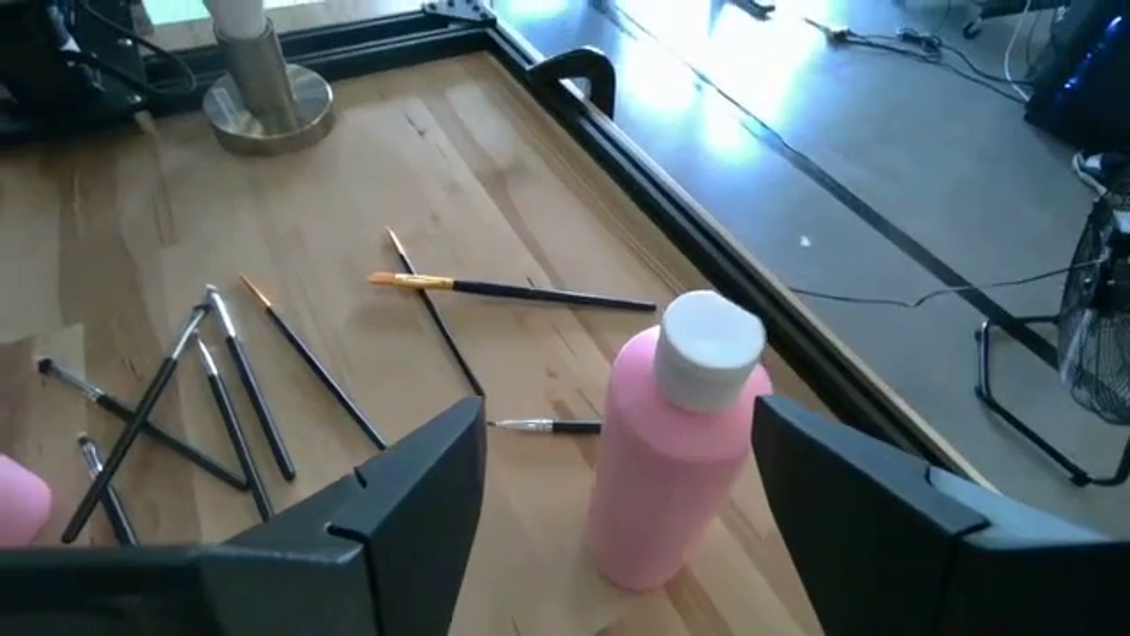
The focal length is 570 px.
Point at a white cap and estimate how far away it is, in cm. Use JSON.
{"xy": [712, 334], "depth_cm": 14.8}
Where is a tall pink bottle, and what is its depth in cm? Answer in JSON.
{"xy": [689, 382], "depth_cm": 14.9}
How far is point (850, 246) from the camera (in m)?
1.694
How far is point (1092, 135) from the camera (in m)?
2.079
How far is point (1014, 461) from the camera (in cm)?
126.4
